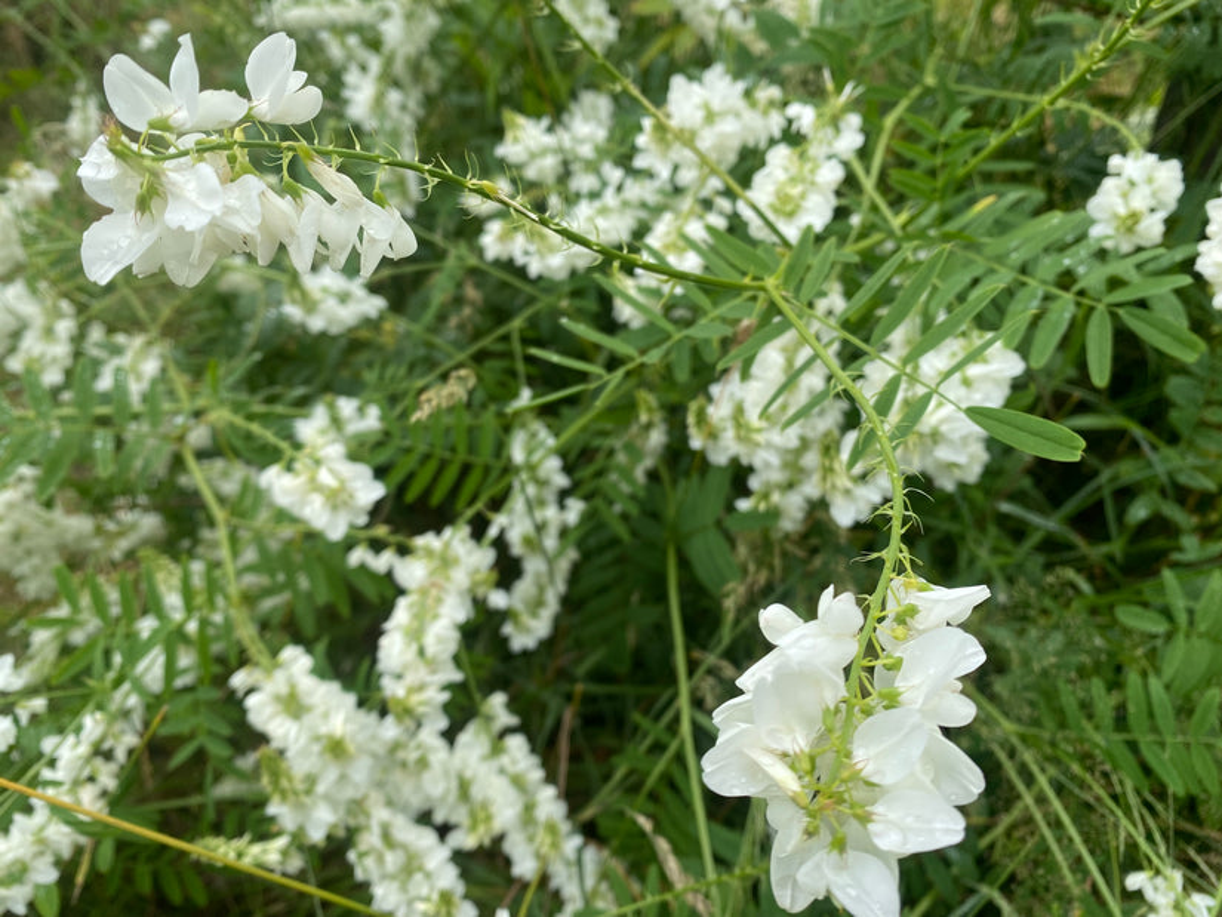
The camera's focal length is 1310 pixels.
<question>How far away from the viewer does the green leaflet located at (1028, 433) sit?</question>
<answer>That's 20.7 centimetres.</answer>
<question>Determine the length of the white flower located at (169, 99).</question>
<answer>Looks like 2.0 centimetres.</answer>
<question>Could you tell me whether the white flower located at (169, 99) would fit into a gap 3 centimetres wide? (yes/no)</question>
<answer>yes</answer>
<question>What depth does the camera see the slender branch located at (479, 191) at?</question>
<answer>I'd say 19.8 centimetres.</answer>
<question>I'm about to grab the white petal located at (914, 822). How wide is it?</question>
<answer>0.8 centimetres or so.</answer>
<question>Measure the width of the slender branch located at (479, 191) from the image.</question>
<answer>About 0.2 centimetres, judging by the image.</answer>
